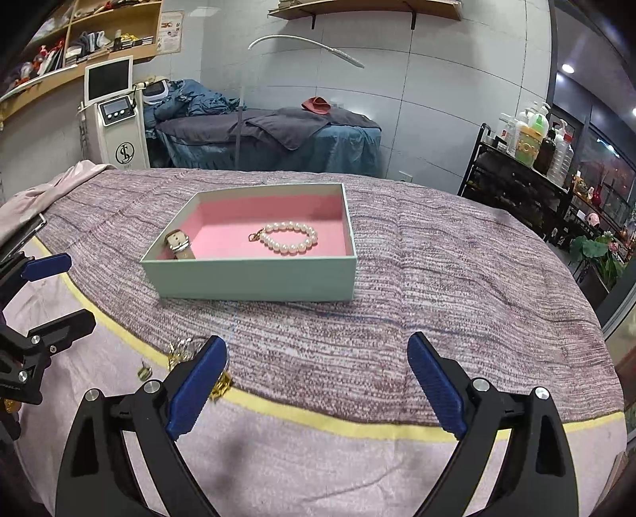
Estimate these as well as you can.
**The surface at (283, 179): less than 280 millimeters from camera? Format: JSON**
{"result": false}

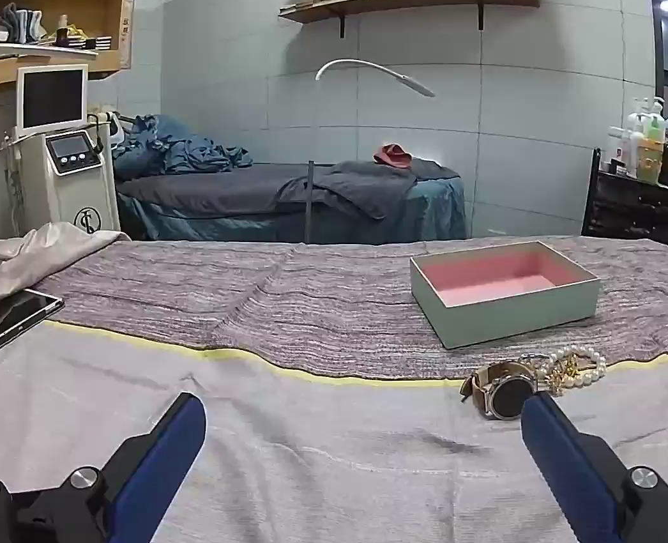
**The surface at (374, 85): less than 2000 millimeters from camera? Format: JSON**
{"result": true}

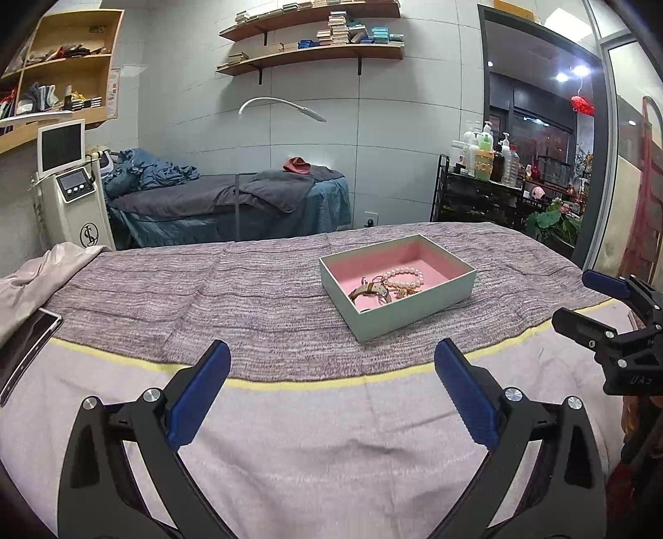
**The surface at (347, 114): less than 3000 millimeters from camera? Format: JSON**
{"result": true}

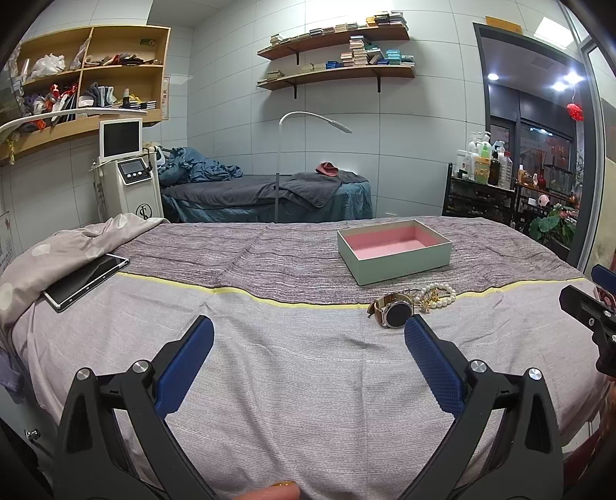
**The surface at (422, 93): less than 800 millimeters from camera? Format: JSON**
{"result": false}

